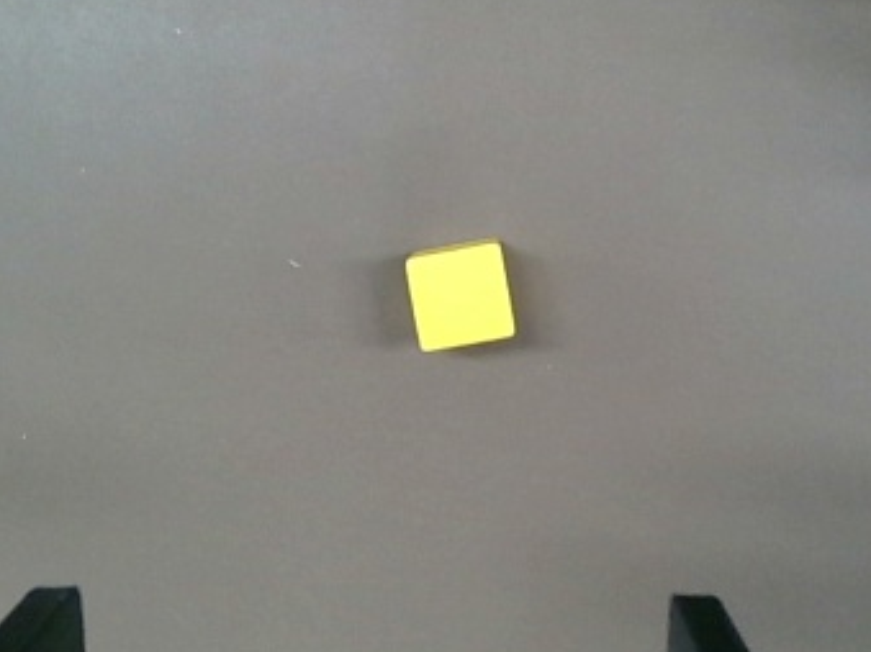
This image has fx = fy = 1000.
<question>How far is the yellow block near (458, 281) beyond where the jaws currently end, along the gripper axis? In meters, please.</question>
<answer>0.350 meters</answer>
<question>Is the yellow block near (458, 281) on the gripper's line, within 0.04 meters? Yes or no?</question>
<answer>yes</answer>
